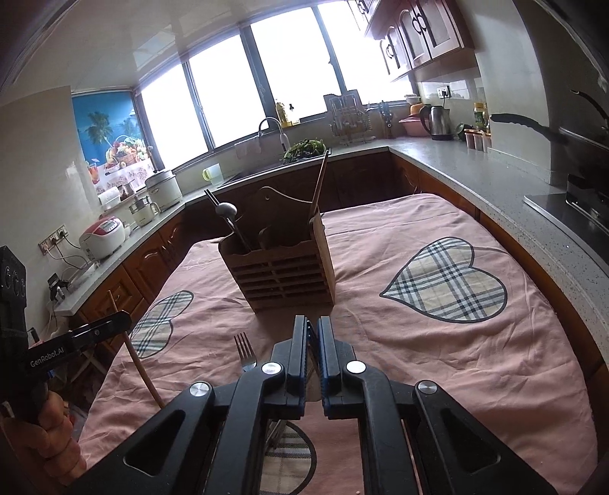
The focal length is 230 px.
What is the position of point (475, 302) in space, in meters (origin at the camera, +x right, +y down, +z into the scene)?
(0.230, 0.057, 0.263)

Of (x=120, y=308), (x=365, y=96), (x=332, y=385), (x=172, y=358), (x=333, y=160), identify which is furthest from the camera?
(x=365, y=96)

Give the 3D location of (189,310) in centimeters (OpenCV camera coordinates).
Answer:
(-25.3, 10.3, 44.4)

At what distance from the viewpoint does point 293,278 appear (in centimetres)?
34.3

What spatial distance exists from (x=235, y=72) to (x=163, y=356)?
90.86 inches

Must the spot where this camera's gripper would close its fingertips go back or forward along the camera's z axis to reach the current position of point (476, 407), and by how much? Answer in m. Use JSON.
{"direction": "forward", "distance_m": 0.022}

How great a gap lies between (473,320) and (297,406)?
28.0cm

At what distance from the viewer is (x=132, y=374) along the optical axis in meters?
0.31

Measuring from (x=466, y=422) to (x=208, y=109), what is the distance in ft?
8.23

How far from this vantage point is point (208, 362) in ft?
1.03

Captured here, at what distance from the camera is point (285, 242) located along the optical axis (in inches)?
13.65

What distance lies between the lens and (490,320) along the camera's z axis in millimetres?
229

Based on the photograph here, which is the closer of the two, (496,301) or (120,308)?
(496,301)

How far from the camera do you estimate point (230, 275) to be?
52.0 cm

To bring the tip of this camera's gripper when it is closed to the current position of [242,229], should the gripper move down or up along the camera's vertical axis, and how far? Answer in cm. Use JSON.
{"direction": "up", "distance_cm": 8.9}

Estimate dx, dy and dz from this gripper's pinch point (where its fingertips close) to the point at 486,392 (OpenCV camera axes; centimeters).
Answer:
(17.8, 9.6, 2.9)

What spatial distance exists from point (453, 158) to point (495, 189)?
1.237 feet

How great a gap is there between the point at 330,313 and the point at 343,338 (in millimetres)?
56

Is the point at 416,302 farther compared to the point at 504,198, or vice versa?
the point at 504,198

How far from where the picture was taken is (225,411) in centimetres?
6.2

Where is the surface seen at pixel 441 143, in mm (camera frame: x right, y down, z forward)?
(733, -654, 1031)

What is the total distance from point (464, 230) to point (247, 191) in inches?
51.64

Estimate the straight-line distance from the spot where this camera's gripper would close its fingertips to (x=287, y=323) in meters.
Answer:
0.23

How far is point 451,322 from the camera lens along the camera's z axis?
0.26 meters

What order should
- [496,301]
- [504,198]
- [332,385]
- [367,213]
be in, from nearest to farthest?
[332,385]
[496,301]
[504,198]
[367,213]

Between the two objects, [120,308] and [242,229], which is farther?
[120,308]

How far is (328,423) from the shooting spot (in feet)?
0.67
